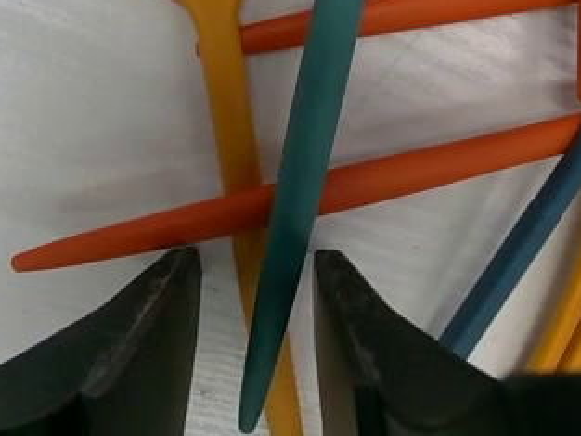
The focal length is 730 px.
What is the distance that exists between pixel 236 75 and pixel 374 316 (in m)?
0.052

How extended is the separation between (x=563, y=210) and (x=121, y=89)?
9.2cm

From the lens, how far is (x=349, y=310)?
0.349ft

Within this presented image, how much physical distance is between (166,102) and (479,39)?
0.063m

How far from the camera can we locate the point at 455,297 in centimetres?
16.7

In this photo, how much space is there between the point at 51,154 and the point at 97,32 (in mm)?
25

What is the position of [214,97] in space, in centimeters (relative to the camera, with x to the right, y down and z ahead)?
(-1.4, -2.2, 13.2)

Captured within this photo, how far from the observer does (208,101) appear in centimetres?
13.3

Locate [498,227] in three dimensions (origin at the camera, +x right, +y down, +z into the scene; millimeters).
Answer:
(46, 2, 161)

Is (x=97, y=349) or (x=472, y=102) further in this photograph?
(x=472, y=102)

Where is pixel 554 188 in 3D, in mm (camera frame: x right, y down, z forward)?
(54, -6, 149)

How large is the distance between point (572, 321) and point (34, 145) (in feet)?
0.400

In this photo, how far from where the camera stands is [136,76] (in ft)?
0.434

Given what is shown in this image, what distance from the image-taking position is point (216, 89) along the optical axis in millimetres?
131

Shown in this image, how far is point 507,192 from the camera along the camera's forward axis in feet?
0.517

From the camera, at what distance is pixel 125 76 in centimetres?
13.2

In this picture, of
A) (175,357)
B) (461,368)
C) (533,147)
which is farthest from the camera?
(533,147)

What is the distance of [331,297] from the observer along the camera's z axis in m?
0.114

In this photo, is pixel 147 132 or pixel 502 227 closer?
pixel 147 132

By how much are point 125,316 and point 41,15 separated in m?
0.057

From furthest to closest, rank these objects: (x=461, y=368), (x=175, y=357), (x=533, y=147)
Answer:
(x=533, y=147) > (x=175, y=357) > (x=461, y=368)

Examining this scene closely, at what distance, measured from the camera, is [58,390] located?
0.077m

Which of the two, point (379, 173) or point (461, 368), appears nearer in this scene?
point (461, 368)
